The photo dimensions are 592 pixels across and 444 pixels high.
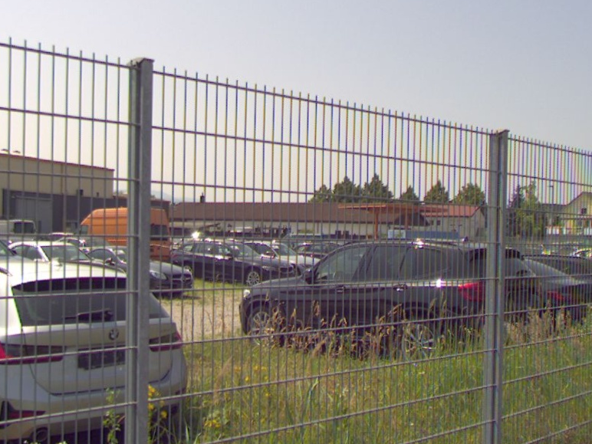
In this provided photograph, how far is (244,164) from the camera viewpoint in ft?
10.3

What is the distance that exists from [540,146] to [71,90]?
128 inches

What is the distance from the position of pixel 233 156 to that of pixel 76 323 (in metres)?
2.65

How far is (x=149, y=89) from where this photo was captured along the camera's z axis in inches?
110

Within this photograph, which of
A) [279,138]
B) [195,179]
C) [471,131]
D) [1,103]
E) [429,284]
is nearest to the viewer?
[1,103]

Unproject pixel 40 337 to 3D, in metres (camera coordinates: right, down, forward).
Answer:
(-1.75, 0.75, 5.05)

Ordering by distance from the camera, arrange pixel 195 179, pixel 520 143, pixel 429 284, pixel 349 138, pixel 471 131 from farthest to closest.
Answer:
1. pixel 520 143
2. pixel 471 131
3. pixel 429 284
4. pixel 349 138
5. pixel 195 179

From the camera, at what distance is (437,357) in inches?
277

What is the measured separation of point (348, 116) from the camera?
347cm

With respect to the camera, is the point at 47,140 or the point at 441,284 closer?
the point at 47,140

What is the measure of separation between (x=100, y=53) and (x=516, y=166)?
2.70 metres

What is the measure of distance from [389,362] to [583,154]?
407 centimetres

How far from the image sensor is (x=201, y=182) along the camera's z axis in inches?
117

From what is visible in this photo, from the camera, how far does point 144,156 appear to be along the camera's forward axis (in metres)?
2.75

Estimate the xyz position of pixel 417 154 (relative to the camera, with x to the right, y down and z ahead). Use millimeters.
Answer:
(598, -325, 3888)

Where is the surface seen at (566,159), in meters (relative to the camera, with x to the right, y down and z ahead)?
(1.72, -0.38, 5.06)

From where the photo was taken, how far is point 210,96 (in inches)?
121

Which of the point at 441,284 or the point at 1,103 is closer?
the point at 1,103

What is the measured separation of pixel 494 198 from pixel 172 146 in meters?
2.38

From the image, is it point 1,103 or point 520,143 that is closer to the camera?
point 1,103

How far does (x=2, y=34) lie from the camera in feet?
7.97

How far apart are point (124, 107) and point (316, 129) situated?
966 mm

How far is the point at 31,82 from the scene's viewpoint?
250 centimetres
